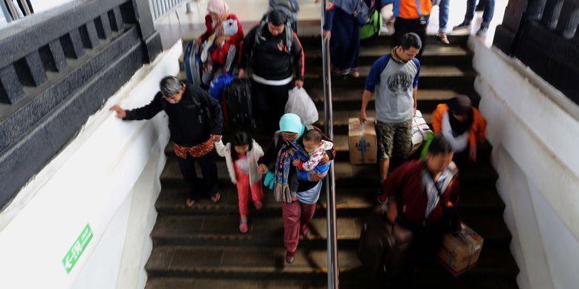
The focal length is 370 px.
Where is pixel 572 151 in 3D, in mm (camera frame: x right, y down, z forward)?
(2279, 57, 3004)

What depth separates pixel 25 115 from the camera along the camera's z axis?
252 centimetres

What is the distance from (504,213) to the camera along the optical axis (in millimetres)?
4168

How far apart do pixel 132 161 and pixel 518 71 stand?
158 inches

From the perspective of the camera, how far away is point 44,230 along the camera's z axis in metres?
2.55

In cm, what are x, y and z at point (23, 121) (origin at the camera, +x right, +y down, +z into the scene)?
(-178, -16, 250)

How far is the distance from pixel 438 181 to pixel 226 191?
2486 mm

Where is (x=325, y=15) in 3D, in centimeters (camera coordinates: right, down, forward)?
(43, -154, 444)

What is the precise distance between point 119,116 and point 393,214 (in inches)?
101

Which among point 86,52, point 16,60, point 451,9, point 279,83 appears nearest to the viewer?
point 16,60

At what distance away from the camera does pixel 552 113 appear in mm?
3246

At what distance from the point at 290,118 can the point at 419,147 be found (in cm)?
168

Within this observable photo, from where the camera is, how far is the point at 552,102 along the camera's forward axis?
128 inches

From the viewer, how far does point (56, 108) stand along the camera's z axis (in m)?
2.79

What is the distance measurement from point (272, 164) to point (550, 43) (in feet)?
9.10

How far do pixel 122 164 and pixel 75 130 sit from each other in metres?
0.66

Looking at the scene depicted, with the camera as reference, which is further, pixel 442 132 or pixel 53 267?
pixel 442 132

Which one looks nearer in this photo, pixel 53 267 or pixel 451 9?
pixel 53 267

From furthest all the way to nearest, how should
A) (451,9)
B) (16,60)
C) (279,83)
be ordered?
(451,9), (279,83), (16,60)

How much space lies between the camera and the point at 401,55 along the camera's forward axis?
10.8ft

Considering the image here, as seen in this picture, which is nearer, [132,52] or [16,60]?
[16,60]

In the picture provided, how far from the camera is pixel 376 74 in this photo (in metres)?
3.50

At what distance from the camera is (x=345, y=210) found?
420 cm
